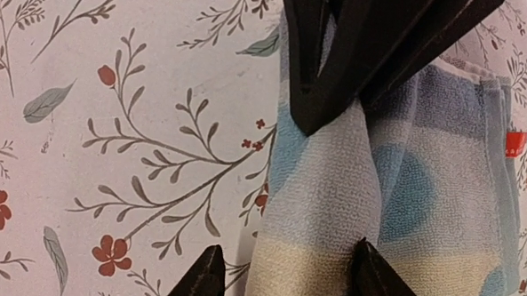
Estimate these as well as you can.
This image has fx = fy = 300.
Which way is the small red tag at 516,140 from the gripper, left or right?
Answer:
right
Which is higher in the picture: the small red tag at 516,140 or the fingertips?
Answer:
the small red tag at 516,140
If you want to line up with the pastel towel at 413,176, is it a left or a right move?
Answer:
right
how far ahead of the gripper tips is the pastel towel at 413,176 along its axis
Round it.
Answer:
4 cm
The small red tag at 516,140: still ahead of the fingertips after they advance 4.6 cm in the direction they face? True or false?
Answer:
true
